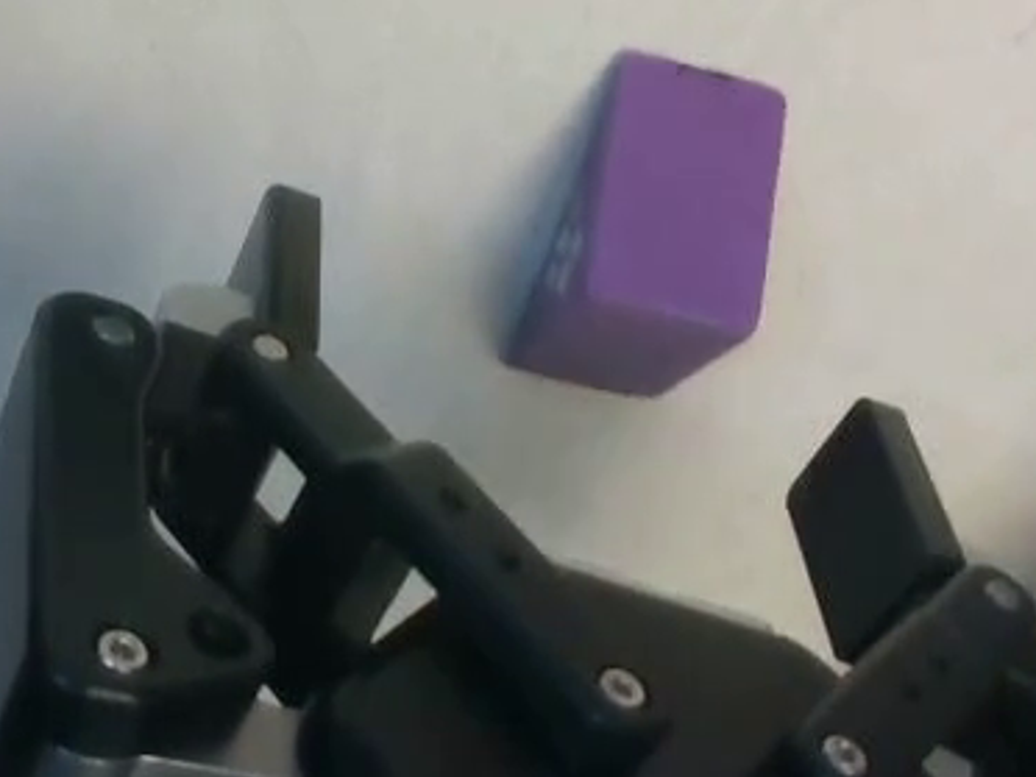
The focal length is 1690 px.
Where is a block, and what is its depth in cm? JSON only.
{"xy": [655, 254], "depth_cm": 26.7}
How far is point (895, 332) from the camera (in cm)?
30.3
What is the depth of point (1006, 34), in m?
0.273
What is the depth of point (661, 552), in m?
0.330
